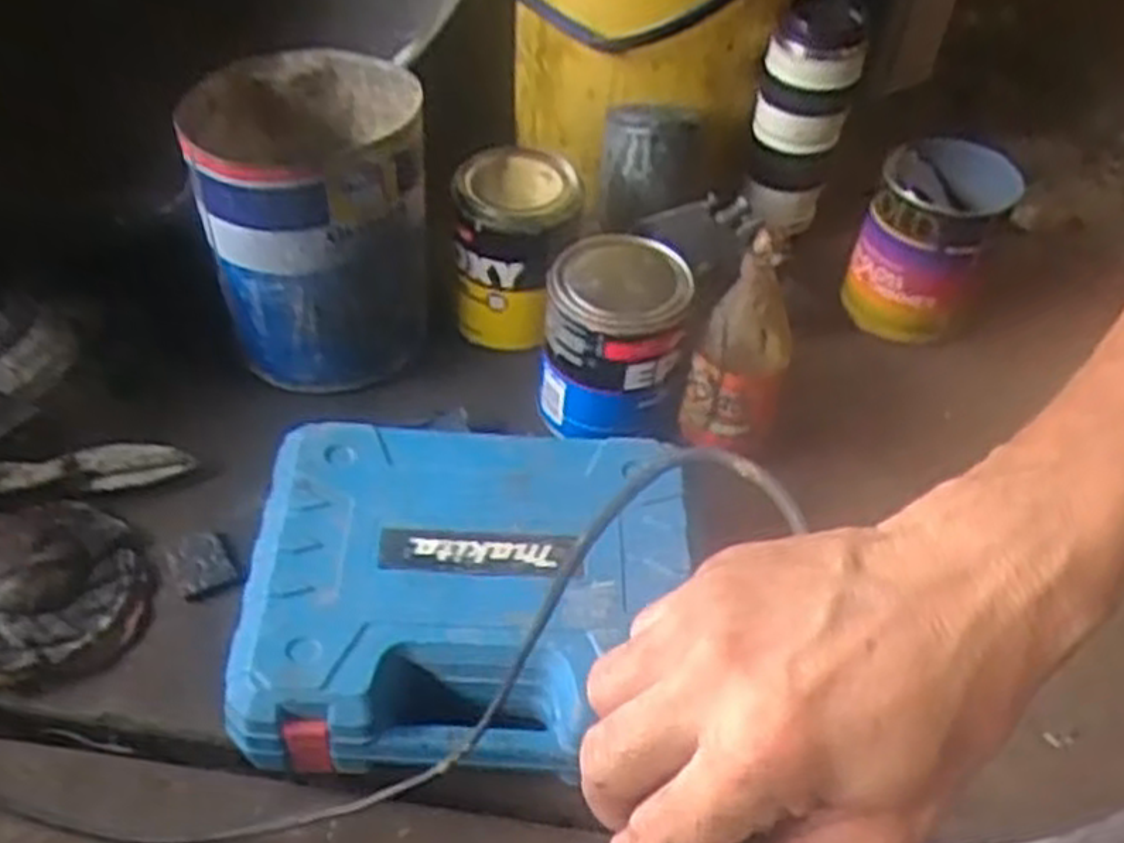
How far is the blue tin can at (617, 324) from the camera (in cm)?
80.7
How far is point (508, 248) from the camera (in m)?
0.841
